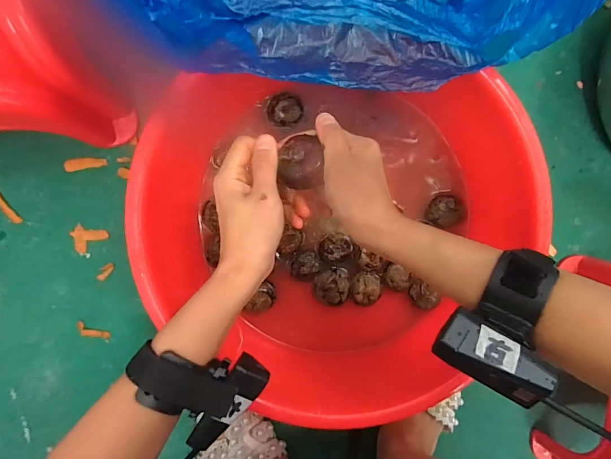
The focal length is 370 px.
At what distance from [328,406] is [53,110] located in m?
0.422

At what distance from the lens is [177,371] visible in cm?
26.4

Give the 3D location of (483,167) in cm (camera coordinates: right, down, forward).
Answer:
(19.6, -6.8, 39.8)

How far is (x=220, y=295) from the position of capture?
26.8 centimetres

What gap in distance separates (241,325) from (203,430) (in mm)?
165

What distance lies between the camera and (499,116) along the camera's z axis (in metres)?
0.352

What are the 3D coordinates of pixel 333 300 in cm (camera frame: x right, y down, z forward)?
(3.4, 8.4, 44.3)

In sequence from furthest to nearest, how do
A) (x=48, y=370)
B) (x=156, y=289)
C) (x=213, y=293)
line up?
1. (x=48, y=370)
2. (x=156, y=289)
3. (x=213, y=293)

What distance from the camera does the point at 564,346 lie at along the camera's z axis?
221mm

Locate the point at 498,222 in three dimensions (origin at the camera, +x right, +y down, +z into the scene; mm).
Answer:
(209, -7, 389)

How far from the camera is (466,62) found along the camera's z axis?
1.086 feet

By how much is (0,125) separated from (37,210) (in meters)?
0.126

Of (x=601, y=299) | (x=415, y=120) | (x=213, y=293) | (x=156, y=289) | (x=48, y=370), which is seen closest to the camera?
(x=601, y=299)

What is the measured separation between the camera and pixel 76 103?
39.7 cm

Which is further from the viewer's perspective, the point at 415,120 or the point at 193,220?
the point at 415,120

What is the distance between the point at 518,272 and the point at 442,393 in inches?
6.89

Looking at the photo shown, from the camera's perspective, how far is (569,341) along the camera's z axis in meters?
0.219

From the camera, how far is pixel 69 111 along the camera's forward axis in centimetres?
39.5

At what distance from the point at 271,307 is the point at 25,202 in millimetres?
316

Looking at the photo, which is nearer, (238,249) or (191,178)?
(238,249)

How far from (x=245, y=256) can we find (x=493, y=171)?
28.0 cm

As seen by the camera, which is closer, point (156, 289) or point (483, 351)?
point (483, 351)

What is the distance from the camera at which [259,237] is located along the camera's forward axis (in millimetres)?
277
